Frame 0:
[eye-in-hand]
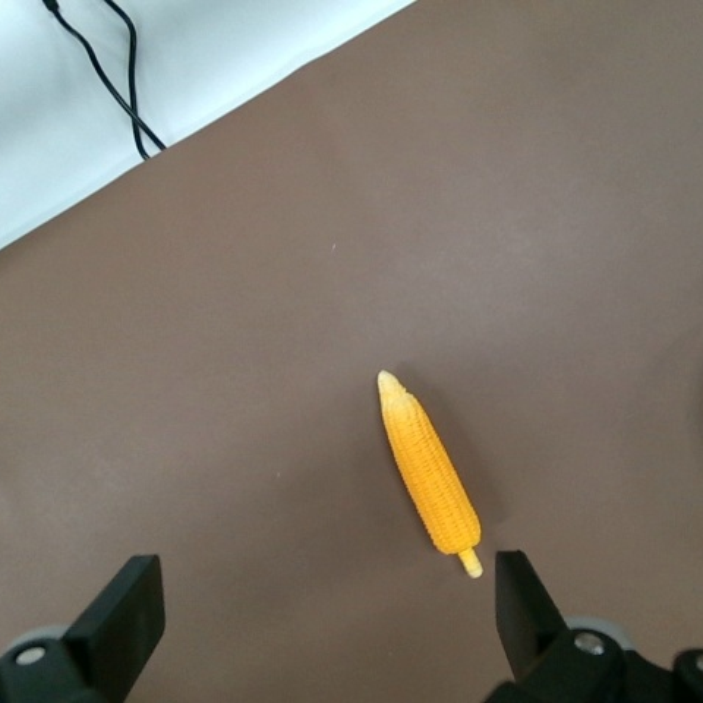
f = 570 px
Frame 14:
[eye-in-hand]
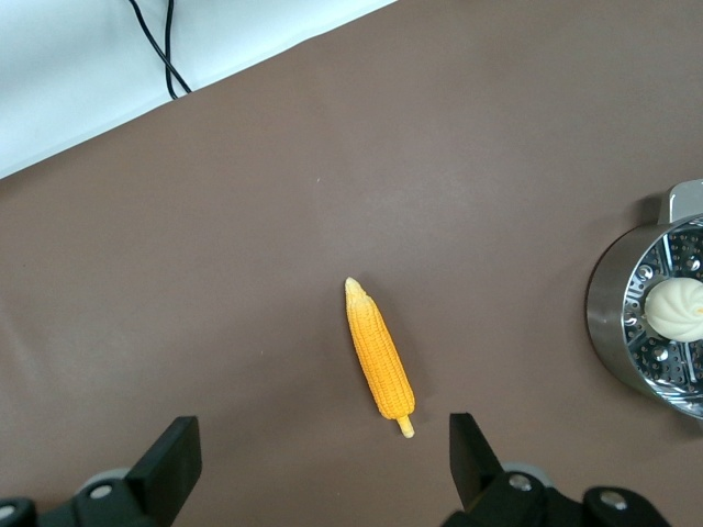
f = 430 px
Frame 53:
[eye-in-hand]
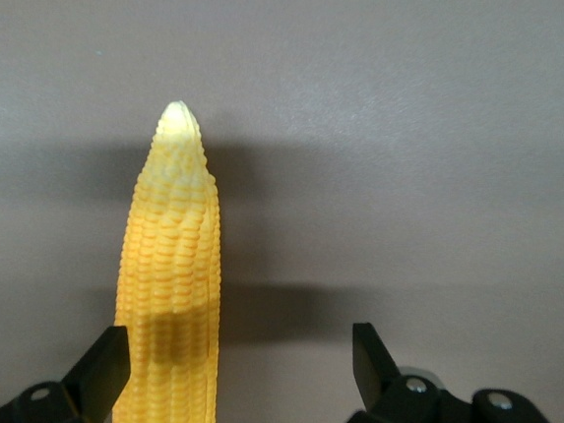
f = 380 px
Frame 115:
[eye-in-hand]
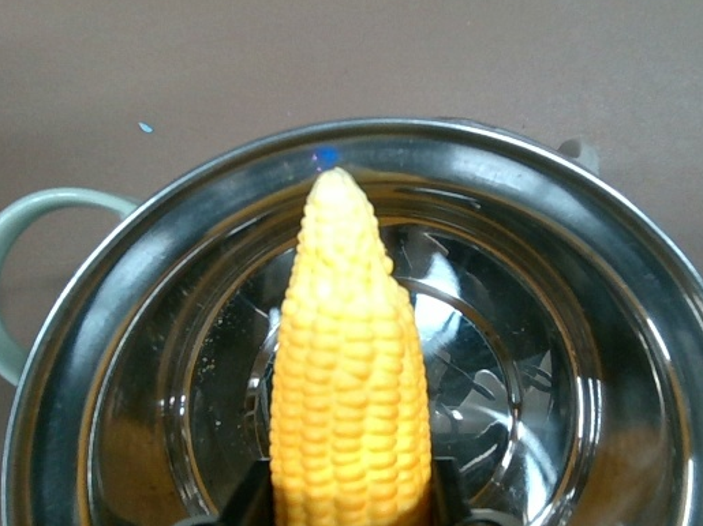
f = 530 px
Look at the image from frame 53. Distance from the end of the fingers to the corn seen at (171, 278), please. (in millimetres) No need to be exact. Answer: 37
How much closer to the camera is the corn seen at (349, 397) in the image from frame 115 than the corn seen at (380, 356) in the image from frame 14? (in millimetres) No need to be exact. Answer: 375
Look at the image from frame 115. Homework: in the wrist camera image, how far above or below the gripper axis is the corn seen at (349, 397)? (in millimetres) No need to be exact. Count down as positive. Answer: -36
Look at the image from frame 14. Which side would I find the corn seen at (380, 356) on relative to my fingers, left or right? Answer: right
